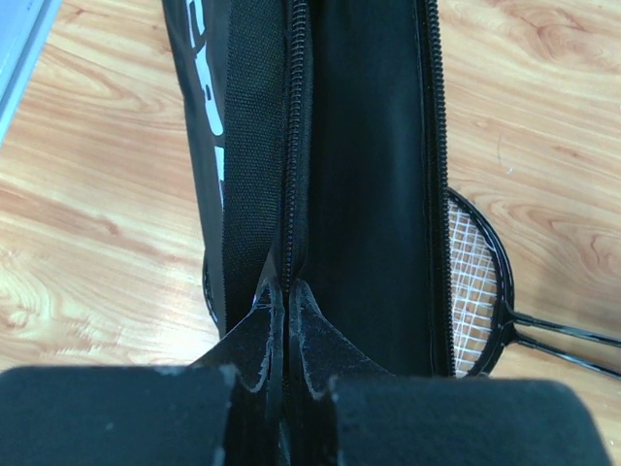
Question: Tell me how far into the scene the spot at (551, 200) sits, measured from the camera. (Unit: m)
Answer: Approximately 0.375 metres.

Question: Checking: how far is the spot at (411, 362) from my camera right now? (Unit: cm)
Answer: Approximately 14.7 centimetres.

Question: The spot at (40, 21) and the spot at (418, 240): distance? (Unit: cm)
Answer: Approximately 40.5 centimetres.

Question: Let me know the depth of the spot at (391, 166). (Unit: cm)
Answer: Approximately 14.6 centimetres.

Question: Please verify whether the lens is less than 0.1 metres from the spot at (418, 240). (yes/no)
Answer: No.

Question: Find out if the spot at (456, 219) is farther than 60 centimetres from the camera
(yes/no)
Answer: No.

